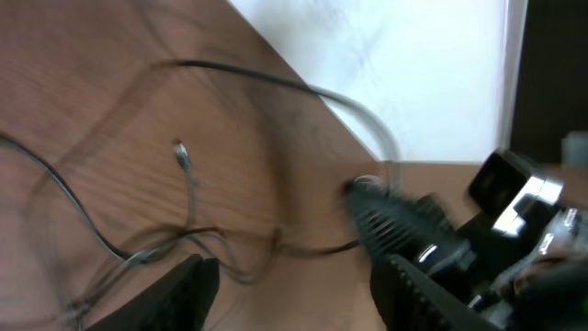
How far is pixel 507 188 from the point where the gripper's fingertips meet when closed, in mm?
169

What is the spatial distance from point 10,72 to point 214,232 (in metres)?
0.292

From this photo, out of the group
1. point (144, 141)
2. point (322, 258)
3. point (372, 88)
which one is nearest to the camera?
point (144, 141)

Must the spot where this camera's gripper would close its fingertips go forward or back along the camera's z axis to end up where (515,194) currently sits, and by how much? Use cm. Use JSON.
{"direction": "forward", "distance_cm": 9.0}

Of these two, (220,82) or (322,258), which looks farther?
(322,258)

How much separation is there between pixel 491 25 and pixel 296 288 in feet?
1.924

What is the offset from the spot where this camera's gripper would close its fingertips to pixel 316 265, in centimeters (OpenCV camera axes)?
(5.0, 20.6, 62.7)

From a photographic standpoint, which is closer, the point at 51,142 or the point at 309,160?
the point at 51,142

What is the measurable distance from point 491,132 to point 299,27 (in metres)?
0.538

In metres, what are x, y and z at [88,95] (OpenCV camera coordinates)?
(-0.212, -0.072, 0.302)

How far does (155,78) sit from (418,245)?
341 millimetres

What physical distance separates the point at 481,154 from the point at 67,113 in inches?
36.76

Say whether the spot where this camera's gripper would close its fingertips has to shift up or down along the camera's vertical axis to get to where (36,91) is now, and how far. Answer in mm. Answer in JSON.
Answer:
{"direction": "up", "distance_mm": 101}

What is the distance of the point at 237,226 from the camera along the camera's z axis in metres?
0.488

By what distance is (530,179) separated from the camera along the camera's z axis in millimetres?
179

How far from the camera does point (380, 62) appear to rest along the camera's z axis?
53.6cm

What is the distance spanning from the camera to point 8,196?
0.834ft

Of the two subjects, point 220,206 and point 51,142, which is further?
point 220,206

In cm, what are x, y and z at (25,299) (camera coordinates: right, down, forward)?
(-24.4, 12.0, 26.6)

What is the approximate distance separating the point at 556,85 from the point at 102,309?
877mm

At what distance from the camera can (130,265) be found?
1.128ft

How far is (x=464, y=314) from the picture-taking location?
2.31 inches

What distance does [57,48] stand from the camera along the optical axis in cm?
27.9

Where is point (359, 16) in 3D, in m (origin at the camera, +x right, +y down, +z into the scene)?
(0.094, -0.222, 0.439)

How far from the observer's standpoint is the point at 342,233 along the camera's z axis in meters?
0.840

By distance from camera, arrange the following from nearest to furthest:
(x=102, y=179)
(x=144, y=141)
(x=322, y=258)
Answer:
(x=102, y=179), (x=144, y=141), (x=322, y=258)

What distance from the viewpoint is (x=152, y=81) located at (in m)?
0.357
